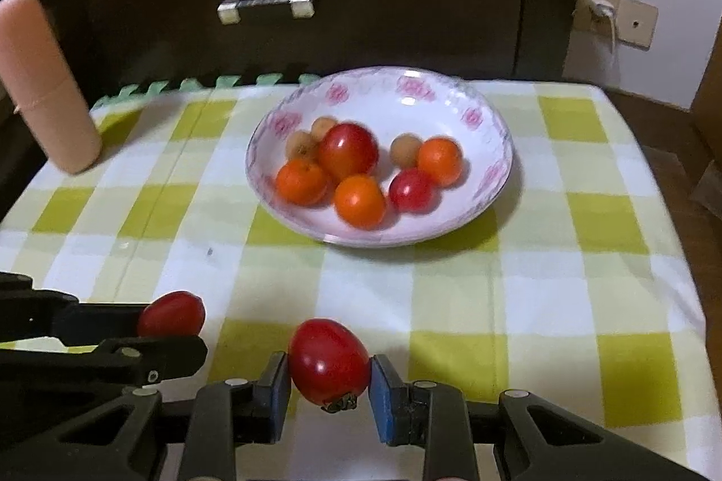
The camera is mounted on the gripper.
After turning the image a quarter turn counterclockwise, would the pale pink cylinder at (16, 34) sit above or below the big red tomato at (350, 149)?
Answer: below
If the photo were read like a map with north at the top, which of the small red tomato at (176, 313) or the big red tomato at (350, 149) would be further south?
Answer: the small red tomato
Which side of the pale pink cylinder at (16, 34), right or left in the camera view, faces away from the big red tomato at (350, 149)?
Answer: left
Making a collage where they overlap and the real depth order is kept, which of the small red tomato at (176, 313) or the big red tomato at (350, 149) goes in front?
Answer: the small red tomato
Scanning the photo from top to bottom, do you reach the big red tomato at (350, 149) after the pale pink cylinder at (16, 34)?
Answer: yes
